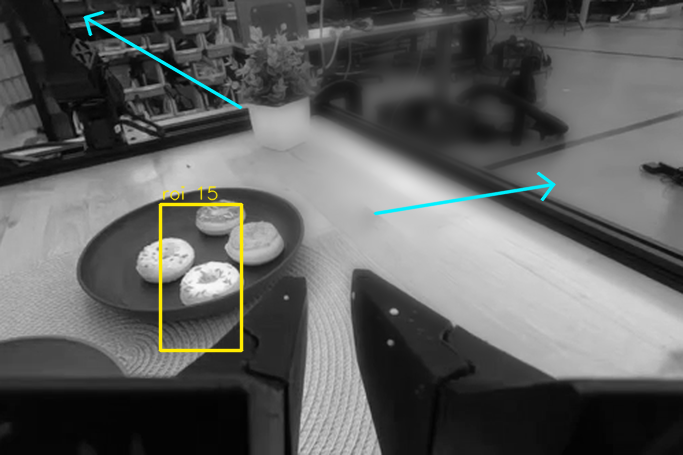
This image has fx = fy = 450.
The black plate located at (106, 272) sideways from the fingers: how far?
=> About 16.5 cm to the left.
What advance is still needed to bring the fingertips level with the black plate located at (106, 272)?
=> About 24.1 cm, forward only.
